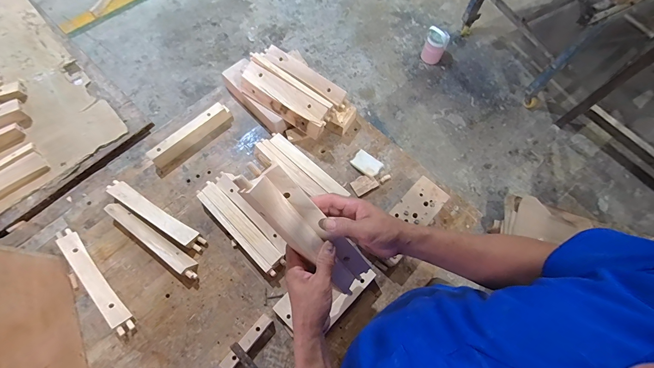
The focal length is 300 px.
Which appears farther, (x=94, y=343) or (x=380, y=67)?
(x=380, y=67)

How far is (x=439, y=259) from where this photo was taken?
1.515 ft

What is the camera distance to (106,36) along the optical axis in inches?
76.54

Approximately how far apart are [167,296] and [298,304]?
0.399 m

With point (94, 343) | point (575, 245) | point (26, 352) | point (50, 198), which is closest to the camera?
point (575, 245)

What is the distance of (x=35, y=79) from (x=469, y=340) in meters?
1.202

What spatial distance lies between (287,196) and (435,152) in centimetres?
147.5

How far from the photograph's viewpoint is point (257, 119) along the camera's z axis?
2.762 feet

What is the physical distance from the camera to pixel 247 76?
77.5 cm

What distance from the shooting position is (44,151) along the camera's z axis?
2.505 ft

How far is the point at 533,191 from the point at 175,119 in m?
1.760

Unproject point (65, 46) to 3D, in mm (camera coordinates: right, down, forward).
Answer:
(-787, -412, 905)

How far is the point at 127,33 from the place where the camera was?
6.485 ft

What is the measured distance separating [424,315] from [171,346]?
525mm

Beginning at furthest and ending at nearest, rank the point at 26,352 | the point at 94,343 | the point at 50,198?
the point at 50,198, the point at 94,343, the point at 26,352

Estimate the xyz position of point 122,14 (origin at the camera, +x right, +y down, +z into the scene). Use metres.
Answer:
(-1.372, -1.134, 2.016)

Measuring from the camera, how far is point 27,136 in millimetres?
780

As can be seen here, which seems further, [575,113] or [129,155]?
[575,113]

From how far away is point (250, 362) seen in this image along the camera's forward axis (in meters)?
0.566

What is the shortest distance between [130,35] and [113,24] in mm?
143

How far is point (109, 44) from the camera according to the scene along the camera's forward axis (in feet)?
6.319

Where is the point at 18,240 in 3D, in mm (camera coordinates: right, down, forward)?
(-717, 132, 700)
